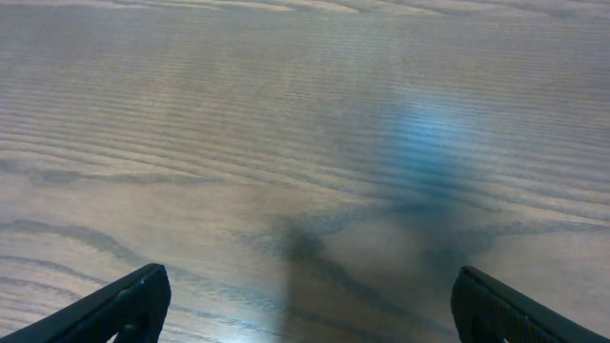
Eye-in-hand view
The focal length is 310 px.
the spot at pixel [104, 254] depth estimate = 21 cm.
Distance (the spot at pixel [129, 110], the spot at pixel [104, 254]) = 12 cm.
the spot at pixel [543, 151] observed depth = 20 cm.
